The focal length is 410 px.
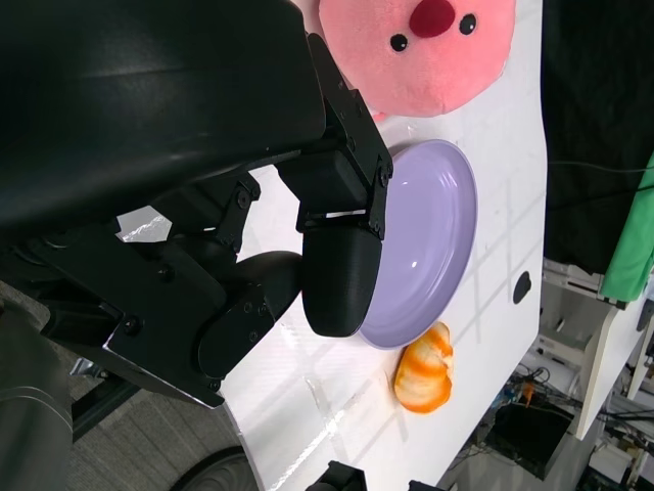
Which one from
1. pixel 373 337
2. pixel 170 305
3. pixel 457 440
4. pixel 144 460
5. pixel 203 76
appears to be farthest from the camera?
pixel 144 460

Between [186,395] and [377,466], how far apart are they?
0.48 meters

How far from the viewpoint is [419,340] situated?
1.496 feet

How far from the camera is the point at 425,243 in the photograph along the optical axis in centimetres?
42.7

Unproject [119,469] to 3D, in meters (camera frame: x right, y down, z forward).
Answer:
(-0.535, 0.560, 1.005)

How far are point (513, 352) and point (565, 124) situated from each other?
0.47m

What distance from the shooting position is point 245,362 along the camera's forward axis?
0.30 meters

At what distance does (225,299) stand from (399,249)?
0.31 meters

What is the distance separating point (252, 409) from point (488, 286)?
399 millimetres

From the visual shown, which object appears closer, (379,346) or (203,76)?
(203,76)

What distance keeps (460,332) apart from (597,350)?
799 mm

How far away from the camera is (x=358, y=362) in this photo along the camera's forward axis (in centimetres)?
40.5

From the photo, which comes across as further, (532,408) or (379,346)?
(532,408)

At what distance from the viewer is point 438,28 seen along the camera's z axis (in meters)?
0.22

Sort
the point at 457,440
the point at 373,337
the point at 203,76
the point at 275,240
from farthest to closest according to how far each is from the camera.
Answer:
the point at 457,440
the point at 373,337
the point at 275,240
the point at 203,76

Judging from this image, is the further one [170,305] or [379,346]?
[379,346]

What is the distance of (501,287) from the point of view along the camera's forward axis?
61.8 cm

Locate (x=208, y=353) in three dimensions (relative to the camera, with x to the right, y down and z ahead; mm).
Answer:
(-29, 25, 94)

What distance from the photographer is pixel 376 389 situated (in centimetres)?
44.4

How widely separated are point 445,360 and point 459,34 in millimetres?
361

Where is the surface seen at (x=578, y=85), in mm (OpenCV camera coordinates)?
(464, -303, 757)

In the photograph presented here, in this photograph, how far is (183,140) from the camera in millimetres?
65

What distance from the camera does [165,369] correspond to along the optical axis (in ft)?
0.28
